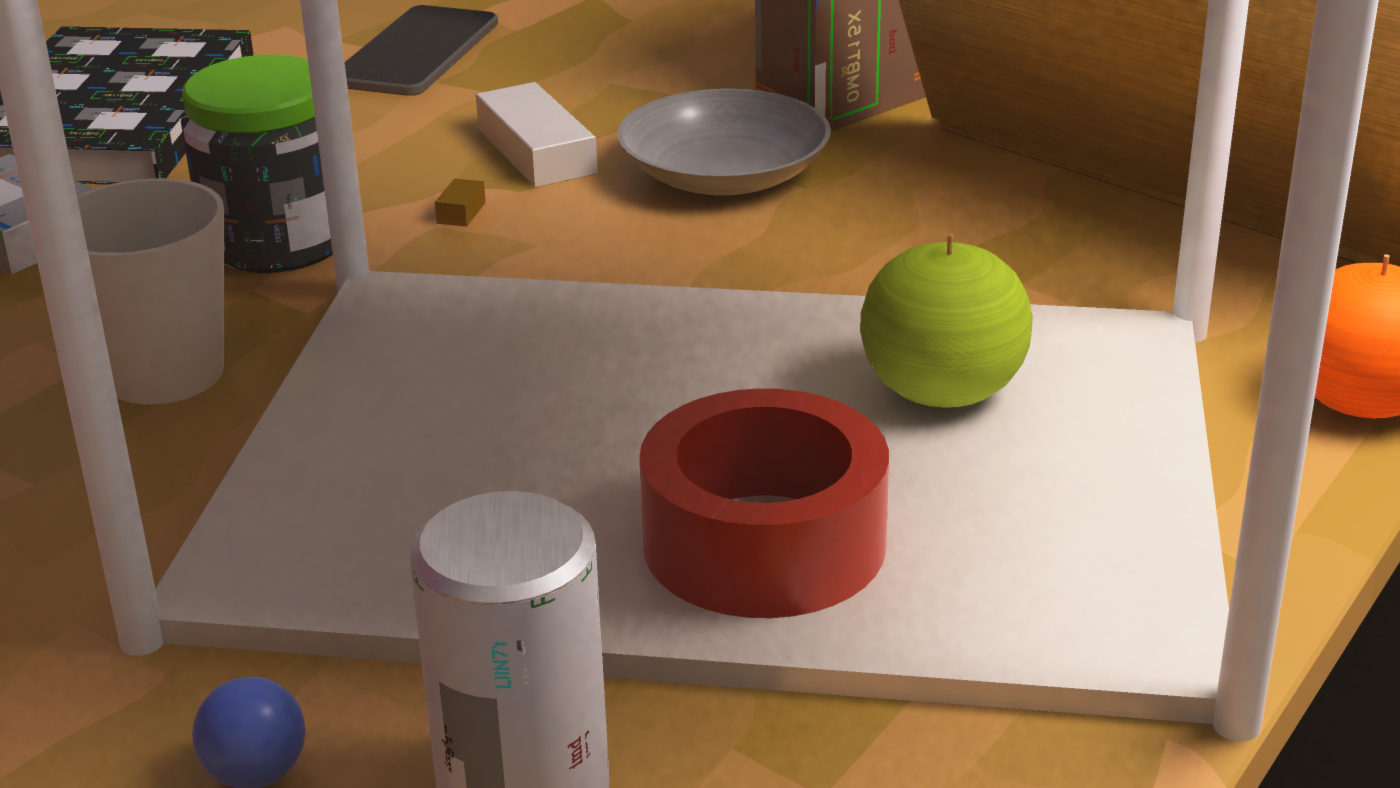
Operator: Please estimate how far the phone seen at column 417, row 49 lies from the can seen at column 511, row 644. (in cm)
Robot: 80.2 cm
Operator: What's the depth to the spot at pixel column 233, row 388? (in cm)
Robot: 104.8 cm
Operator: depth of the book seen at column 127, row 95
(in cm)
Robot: 132.0 cm
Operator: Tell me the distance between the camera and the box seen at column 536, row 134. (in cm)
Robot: 125.0 cm
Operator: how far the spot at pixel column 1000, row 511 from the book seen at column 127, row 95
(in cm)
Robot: 69.5 cm
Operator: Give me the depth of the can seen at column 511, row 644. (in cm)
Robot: 70.2 cm
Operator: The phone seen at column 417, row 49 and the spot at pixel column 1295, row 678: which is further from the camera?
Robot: The phone seen at column 417, row 49
